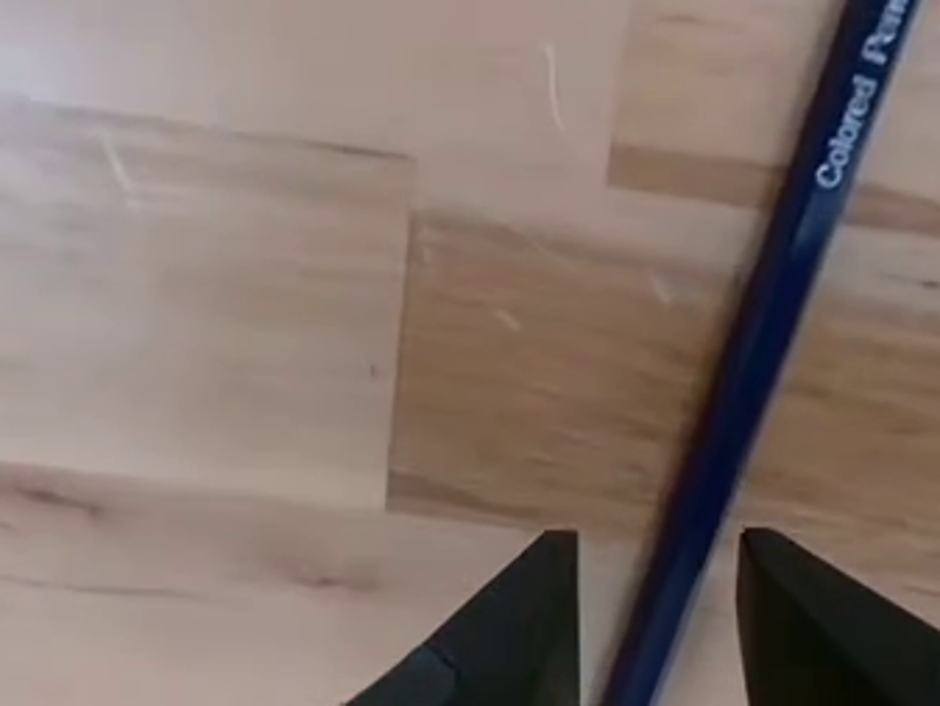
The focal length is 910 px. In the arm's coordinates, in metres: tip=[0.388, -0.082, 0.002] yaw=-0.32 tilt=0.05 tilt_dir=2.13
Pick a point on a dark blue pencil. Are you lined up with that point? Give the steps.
Dark blue pencil: at (718, 436)
Where the gripper would land: (668, 532)
Gap right in the picture ≈ 0.005 m
Gap up in the picture ≈ 0.012 m
Picture right, in the arm's axes = (cos(yaw), sin(yaw)) = (cos(-0.32), sin(-0.32)) = (0.949, -0.315)
Picture up, in the arm's axes = (-sin(yaw), cos(yaw)) = (0.315, 0.949)
Move = gap right · picture right + gap up · picture up = 0.005 · (0.949, -0.315) + 0.012 · (0.315, 0.949) = (0.009, 0.010) m
Target = tip + move = (0.388, -0.082) + (0.009, 0.010) = (0.397, -0.072) m
Length of the move = √(0.009² + 0.010²) = 0.013 m
Lined up (within 0.02 m)? 0.013 < 0.02, so yes
